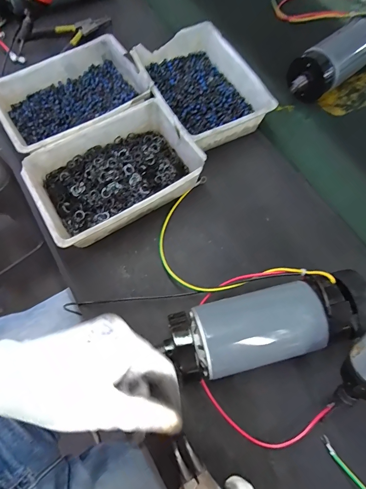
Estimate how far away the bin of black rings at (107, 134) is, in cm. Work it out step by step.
Endpoints: (40, 213), (190, 138)
True span ≈ 21.7 cm
Span in pixels = sqrt((190 - 40)^2 + (213 - 138)^2) = 168 px
Focal length ≈ 330 px
Distance = focal length * true span / span in pixels = 330 * 21.7 / 168 = 42.6 cm
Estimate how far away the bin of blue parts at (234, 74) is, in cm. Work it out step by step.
Endpoints: (172, 37), (247, 134)
True span ≈ 18.4 cm
Span in pixels = sqrt((247 - 172)^2 + (134 - 37)^2) = 123 px
Distance = focal length * true span / span in pixels = 330 * 18.4 / 123 = 49.4 cm
